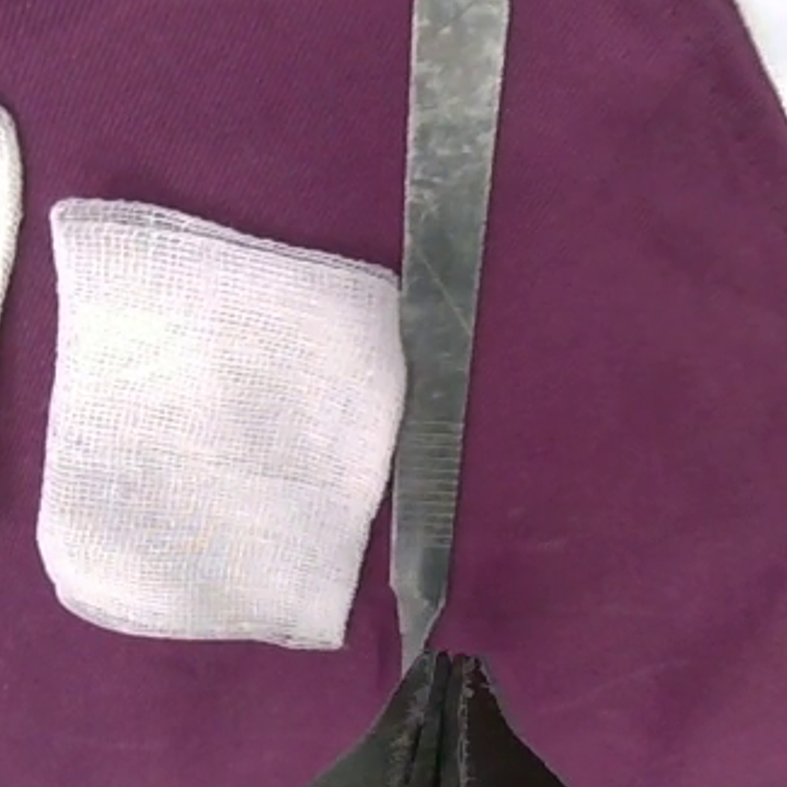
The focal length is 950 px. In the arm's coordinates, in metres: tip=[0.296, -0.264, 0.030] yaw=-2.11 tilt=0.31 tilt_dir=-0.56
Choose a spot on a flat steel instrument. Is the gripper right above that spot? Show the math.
Flat steel instrument: pixel (444, 284)
Spot straight below the gripper: (457, 616)
Offset right in the image ≈ -0.001 m
Offset up in the image ≈ 0.056 m
Image right, in the arm's axes = (cos(yaw), sin(yaw)) = (cos(-2.11), sin(-2.11)) = (-0.513, -0.858)
Image up, in the arm's axes = (-sin(yaw), cos(yaw)) = (0.858, -0.513)
Move = offset right × image right + offset up × image up = -0.001 × (-0.513, -0.858) + 0.056 × (0.858, -0.513) = (0.049, -0.028) m
Goal = tip + move = (0.296, -0.264) + (0.049, -0.028) = (0.345, -0.292) m
Distance to move = √(0.049² + (-0.028)²) = 0.056 m
Lined up (within 0.02 m)? 0.056 ≥ 0.02, so no
